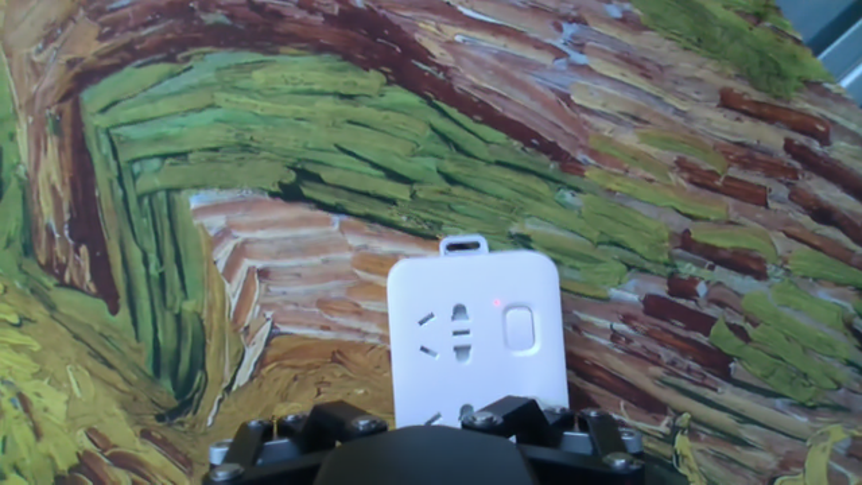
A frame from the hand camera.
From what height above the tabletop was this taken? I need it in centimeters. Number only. 28.2
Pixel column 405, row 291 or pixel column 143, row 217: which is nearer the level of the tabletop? pixel column 143, row 217
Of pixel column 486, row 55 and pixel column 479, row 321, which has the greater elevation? pixel column 479, row 321
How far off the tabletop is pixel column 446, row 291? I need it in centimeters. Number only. 2.8
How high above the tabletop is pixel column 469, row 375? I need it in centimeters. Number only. 2.8
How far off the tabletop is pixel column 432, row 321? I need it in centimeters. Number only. 2.8
